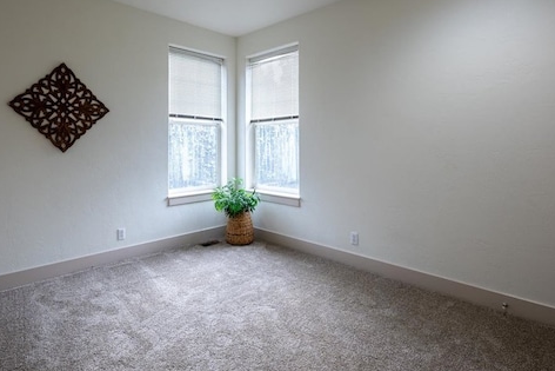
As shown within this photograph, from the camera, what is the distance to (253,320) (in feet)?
8.14

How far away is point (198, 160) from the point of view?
437 cm

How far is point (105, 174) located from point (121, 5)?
1780mm

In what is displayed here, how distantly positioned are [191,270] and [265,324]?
4.12ft

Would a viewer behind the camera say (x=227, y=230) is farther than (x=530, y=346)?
Yes

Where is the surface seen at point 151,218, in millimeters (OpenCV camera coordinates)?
(-1460, 376, 3859)

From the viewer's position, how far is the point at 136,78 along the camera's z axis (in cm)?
361

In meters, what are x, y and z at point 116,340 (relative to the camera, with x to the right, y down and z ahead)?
(-1.03, 0.99, 2.16)

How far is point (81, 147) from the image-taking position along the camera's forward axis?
3.24 metres

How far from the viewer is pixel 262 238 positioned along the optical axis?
450 centimetres

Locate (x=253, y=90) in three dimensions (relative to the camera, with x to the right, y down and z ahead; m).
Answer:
(-0.33, -1.28, 4.55)

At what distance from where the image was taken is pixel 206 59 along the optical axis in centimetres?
435

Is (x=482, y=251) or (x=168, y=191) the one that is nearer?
(x=482, y=251)

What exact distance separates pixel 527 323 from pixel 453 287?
514 millimetres

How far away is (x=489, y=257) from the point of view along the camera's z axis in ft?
9.19

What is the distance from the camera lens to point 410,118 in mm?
3149

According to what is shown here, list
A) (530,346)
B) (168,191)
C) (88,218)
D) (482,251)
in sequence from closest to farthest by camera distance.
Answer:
(530,346), (482,251), (88,218), (168,191)

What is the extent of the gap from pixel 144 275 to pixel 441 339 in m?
2.51

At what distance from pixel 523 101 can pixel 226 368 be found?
2.68m

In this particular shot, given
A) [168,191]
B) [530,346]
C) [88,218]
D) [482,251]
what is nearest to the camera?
[530,346]

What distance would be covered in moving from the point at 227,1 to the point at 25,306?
3.30m

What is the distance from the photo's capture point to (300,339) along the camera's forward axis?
2.27 m

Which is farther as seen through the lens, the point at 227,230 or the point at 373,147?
the point at 227,230
